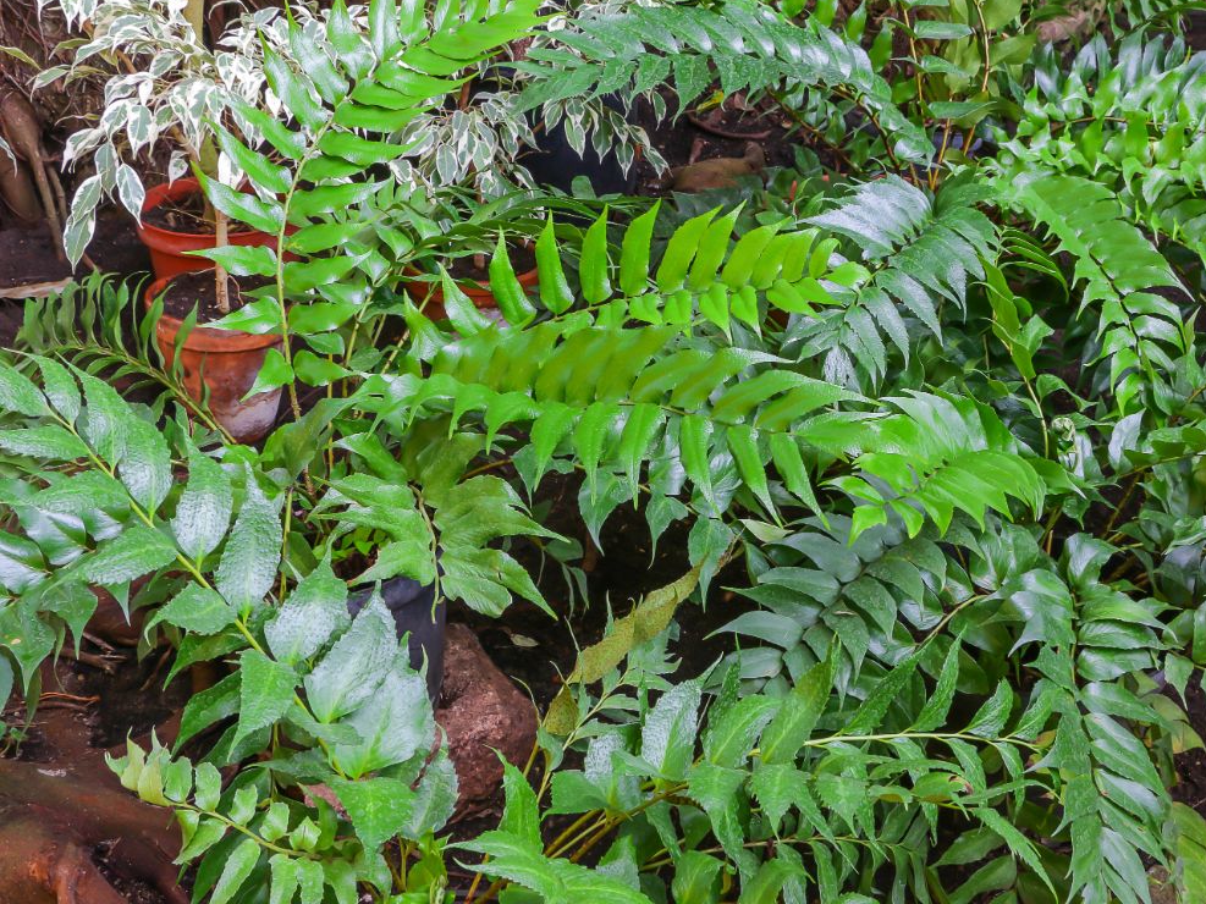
The estimated distance from the spot at <1179, 104> to the fern frond @ <1108, 274> is 0.31 m.
The terracotta pot @ <221, 371> sits 2.05 m from the camera.
The clay pot rim @ <205, 332> is at a depth of 2.02 m.
